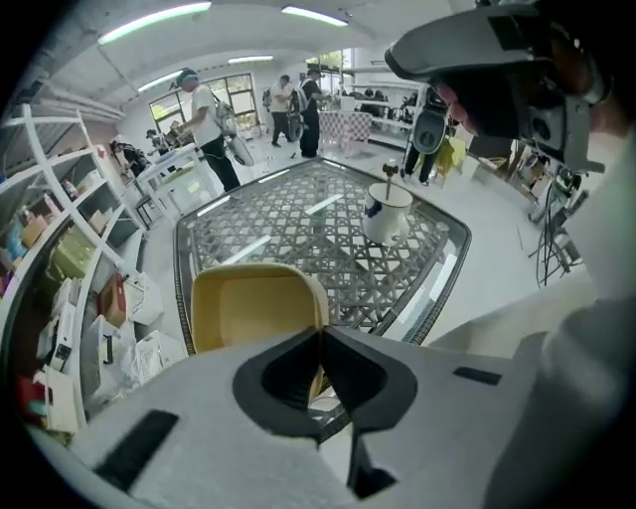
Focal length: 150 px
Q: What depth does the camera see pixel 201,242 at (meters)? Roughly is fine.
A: 0.32
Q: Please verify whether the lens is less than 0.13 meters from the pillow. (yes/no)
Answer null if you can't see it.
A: null
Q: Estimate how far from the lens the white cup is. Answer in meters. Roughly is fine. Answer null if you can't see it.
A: 0.21
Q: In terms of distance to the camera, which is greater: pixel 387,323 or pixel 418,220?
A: pixel 418,220
